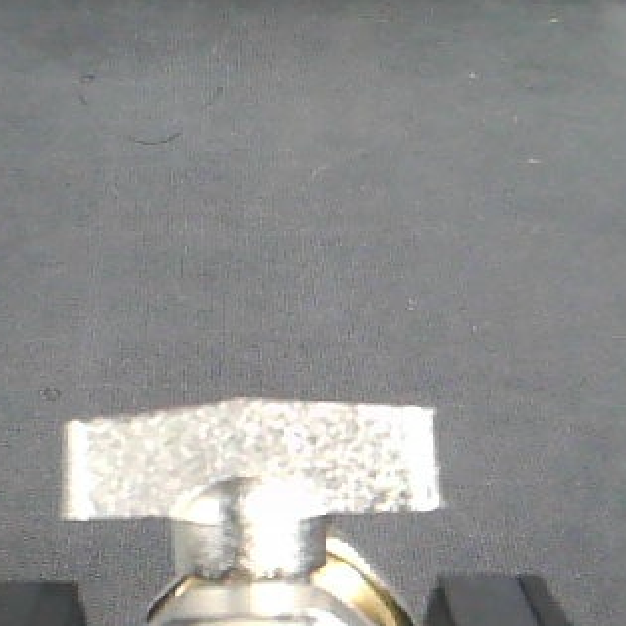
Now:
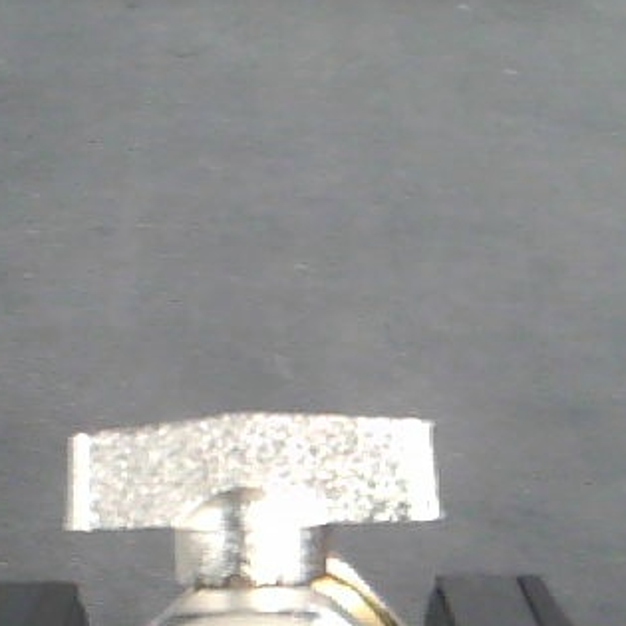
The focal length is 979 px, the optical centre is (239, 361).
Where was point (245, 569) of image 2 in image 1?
moved
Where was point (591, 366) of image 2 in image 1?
[586, 435]
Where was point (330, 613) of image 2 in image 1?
on the gripper
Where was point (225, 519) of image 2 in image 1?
moved
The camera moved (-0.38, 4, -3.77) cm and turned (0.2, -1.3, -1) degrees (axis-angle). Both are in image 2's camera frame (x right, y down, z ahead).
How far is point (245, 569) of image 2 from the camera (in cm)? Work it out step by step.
In image 1: it moved, so can't triangulate
Depth ≈ 11.5 cm
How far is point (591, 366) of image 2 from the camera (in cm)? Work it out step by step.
In image 1: (586, 435)
Lens distortion: small
Without the rotation = (586, 435) rotated by (-0.2, 1.3, 1) degrees = (610, 445)
Disparity in y = 445 − 366 = 79 px
Pixels from centre = 445 − 361 = 84 px
Depth = (focal length × move down − pixels from centre × move ahead) ÷ disparity = (979 × 4 − 84 × (-3.77)) ÷ 79 = (3916 − (-316.68)) ÷ 79 = 4232.68 ÷ 79 = 53.6 cm
